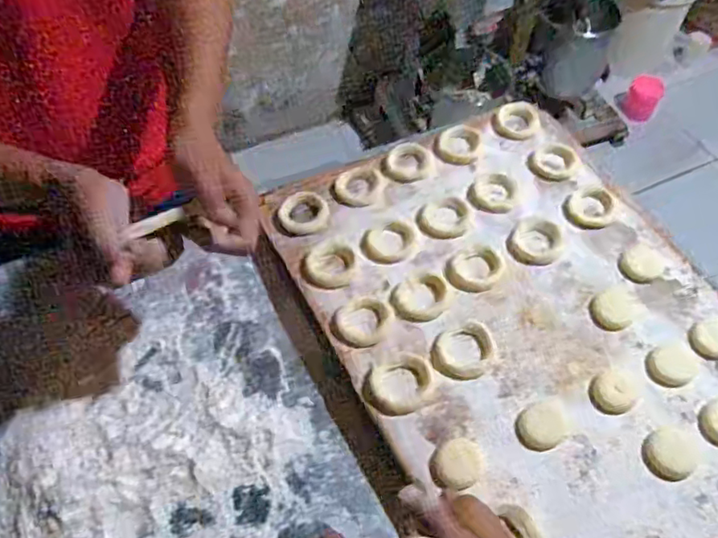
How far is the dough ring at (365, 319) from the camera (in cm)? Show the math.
Edges: (330, 322), (391, 322)
True size ≈ 6.5 cm
Size in pixels = 391 - 330 = 61 px
Focal length ≈ 580 px
Distance = focal length * true size / size in pixels = 580 * 6.5 / 61 = 61.8 cm
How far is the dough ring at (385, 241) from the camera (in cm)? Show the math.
Edges: (360, 243), (415, 242)
True size ≈ 6.4 cm
Size in pixels = sqrt((415 - 360)^2 + (243 - 242)^2) = 55 px
Distance = focal length * true size / size in pixels = 580 * 6.4 / 55 = 67.5 cm
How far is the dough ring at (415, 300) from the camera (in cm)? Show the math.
Edges: (389, 297), (448, 297)
True size ≈ 6.4 cm
Size in pixels = 448 - 389 = 59 px
Distance = focal length * true size / size in pixels = 580 * 6.4 / 59 = 62.9 cm
